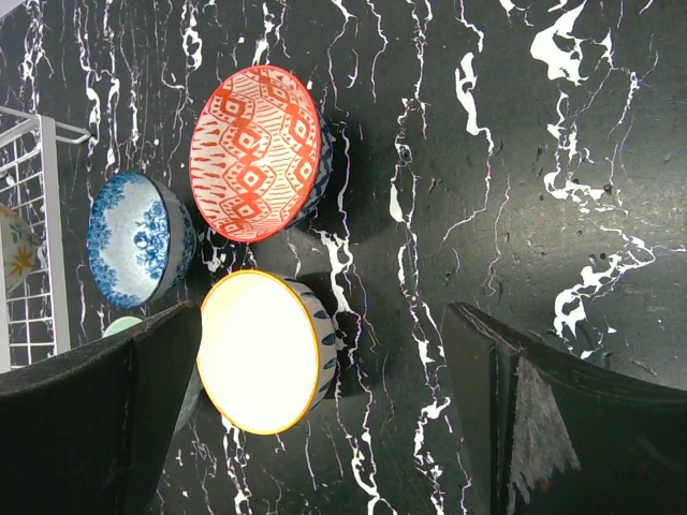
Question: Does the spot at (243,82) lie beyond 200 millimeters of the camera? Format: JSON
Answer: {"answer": true}

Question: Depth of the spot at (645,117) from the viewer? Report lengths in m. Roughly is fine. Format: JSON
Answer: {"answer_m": 0.22}

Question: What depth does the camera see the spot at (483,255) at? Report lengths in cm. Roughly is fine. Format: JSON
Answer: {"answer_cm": 26}

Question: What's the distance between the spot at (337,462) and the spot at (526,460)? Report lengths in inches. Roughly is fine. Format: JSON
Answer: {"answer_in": 10}

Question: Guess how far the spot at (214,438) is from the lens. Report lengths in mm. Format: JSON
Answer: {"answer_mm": 382}

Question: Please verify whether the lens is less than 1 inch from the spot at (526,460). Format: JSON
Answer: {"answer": false}

